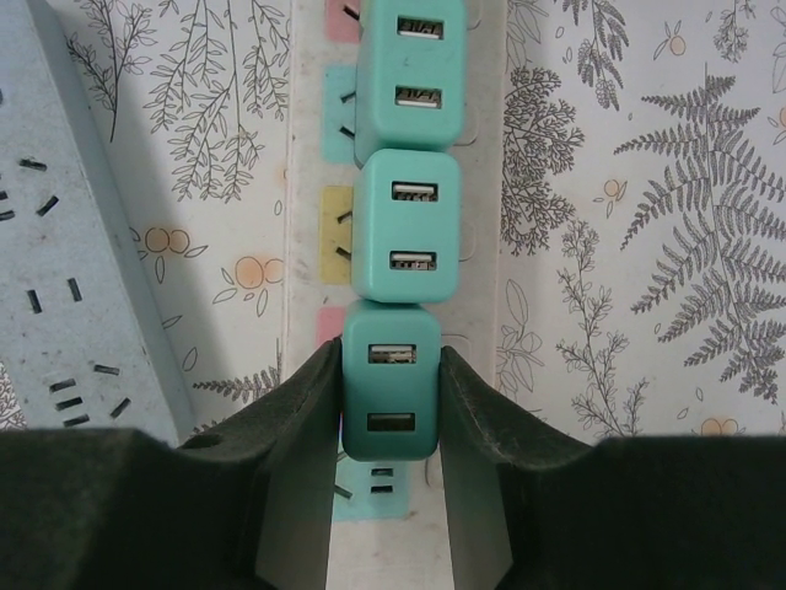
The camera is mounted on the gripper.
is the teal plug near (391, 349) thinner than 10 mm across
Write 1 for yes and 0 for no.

0

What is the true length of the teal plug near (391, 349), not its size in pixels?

40 mm

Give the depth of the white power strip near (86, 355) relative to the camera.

158 mm

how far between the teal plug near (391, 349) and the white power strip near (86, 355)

106 mm

